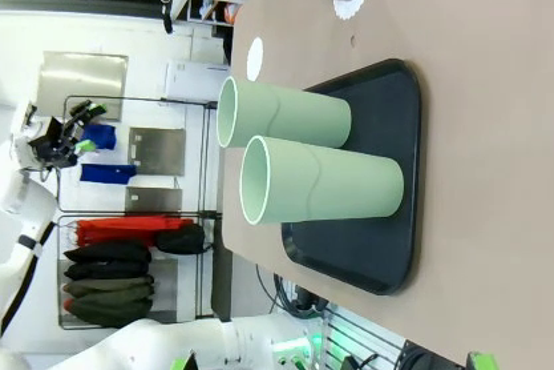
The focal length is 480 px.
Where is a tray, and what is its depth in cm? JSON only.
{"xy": [367, 253], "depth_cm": 57.4}
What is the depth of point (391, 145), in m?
0.530
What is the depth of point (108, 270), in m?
3.871
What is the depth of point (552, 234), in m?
0.342
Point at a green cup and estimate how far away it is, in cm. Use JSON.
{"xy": [294, 181], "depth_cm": 44.2}
